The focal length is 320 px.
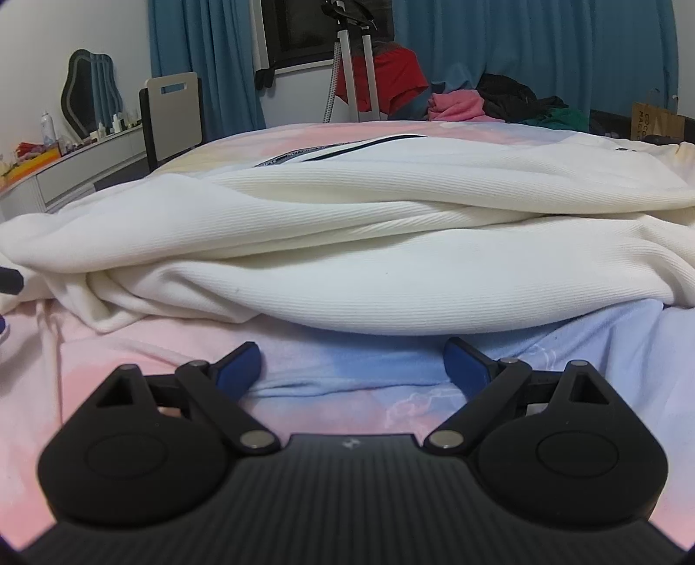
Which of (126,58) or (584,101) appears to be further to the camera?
(126,58)

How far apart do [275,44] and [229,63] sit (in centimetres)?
30.2

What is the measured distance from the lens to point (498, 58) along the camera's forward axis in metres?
1.162

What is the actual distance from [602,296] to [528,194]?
0.191 feet

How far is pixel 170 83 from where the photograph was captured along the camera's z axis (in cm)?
107.3

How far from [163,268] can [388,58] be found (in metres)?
1.316

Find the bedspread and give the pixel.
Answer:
[326,373]

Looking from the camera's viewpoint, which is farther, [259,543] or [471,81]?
[471,81]

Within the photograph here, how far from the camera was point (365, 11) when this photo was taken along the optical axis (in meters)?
0.961

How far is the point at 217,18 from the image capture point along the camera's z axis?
135.1 cm

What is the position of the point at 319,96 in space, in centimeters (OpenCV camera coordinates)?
(-19.1, -98.8, 160.0)

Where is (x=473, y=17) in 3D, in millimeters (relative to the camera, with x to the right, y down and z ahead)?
(558, -1204, 1081)

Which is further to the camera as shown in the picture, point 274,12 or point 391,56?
point 274,12

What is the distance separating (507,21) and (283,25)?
1.268 meters

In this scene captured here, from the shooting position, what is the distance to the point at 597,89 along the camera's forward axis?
1034 mm

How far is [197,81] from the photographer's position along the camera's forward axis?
1.220 m

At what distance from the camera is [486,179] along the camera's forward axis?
127 millimetres

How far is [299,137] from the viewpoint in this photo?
51.0cm
